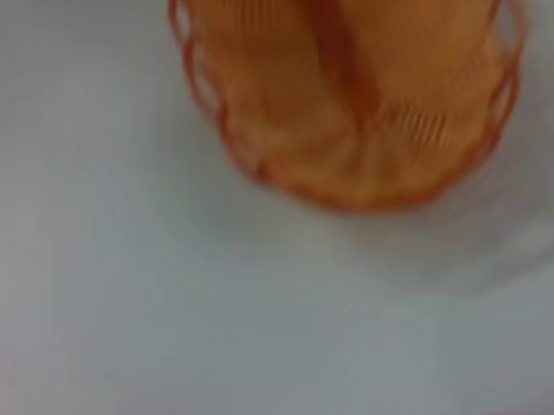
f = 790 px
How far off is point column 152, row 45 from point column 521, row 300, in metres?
0.191 m
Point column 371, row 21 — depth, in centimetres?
It's 32.9 cm away.
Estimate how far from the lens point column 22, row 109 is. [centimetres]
35.3 cm or so.
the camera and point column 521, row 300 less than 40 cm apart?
yes
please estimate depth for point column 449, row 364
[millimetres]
It's 286 mm away.
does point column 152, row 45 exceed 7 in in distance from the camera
yes
